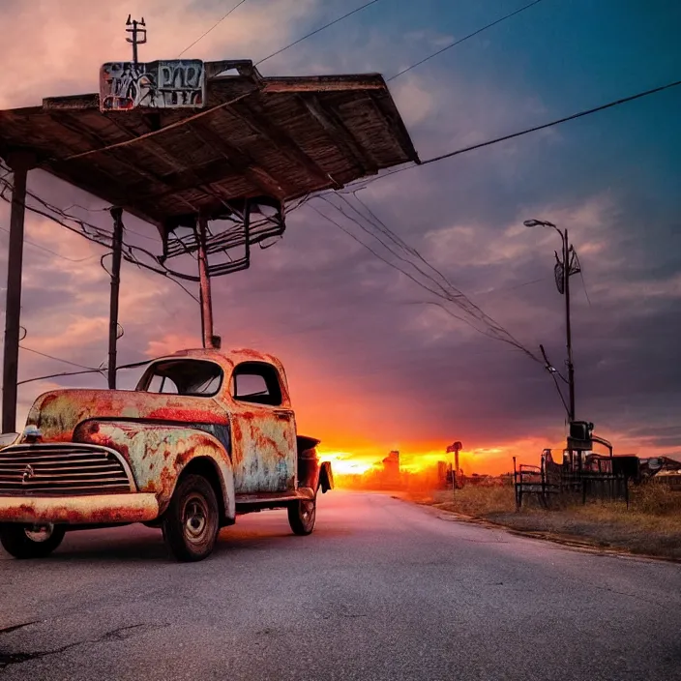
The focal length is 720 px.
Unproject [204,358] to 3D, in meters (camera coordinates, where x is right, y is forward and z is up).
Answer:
(-1.80, 9.52, -0.24)

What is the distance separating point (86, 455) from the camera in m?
6.98

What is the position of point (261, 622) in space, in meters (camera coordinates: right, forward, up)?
(-0.50, 4.57, -1.80)

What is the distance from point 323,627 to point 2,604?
2.39m

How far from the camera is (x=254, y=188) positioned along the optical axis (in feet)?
65.2

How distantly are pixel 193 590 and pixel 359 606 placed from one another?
1.41 m

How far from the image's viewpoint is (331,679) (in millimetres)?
3342

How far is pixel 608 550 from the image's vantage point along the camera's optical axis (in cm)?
987

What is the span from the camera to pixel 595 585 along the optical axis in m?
6.36

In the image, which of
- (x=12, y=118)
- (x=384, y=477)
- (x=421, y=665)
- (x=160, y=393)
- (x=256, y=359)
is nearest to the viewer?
(x=421, y=665)

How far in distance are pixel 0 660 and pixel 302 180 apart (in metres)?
17.2

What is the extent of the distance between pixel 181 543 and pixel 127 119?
38.5 feet

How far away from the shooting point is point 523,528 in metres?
13.4

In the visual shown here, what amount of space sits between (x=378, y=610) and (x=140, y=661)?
1900 mm

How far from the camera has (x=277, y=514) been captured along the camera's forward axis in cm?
1681

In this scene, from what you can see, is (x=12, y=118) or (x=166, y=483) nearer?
(x=166, y=483)

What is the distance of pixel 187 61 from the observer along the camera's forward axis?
15.3m

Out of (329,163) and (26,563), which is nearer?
(26,563)

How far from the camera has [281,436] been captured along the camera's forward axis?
9.66 m

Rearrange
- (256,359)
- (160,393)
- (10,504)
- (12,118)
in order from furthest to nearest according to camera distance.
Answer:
1. (12,118)
2. (256,359)
3. (160,393)
4. (10,504)

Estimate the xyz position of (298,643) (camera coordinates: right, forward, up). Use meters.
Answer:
(-0.24, 4.03, -1.70)

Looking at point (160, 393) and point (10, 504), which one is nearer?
point (10, 504)

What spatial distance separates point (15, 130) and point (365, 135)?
811 cm
